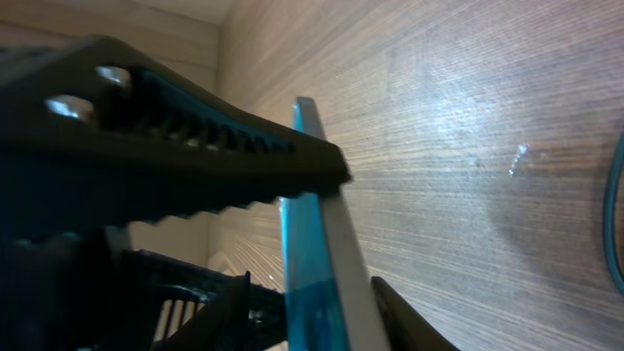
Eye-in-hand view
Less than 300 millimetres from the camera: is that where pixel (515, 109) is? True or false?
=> True.
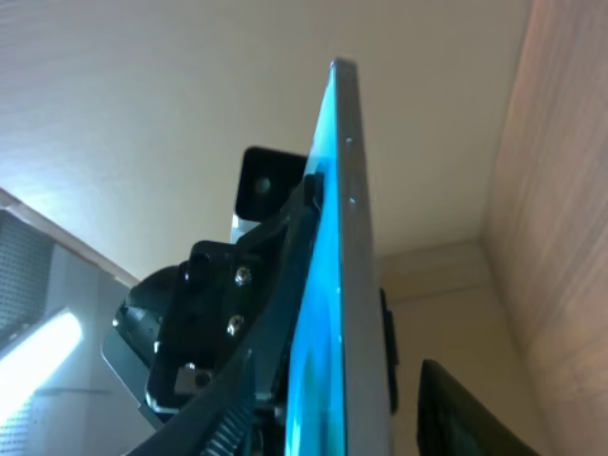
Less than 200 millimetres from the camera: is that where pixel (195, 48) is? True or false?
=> False.
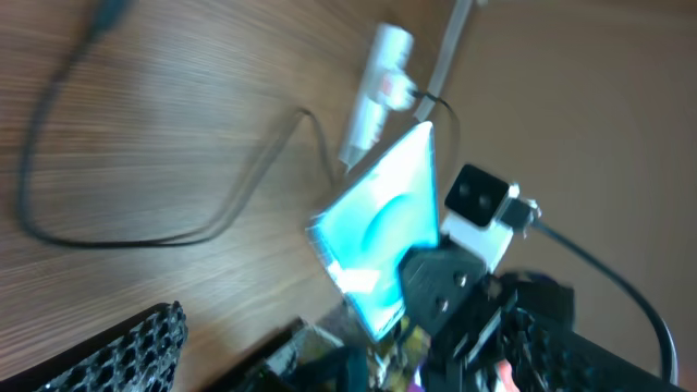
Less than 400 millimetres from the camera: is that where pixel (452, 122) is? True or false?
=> False.
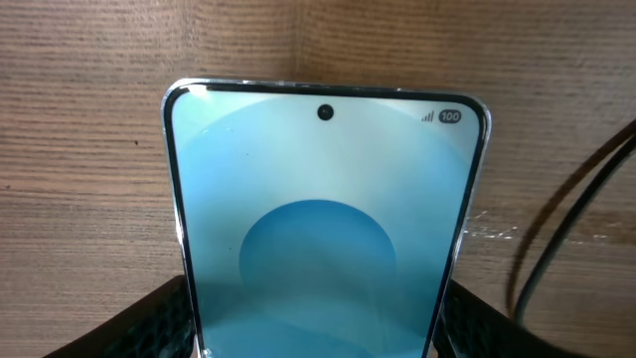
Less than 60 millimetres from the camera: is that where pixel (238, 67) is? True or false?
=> False.
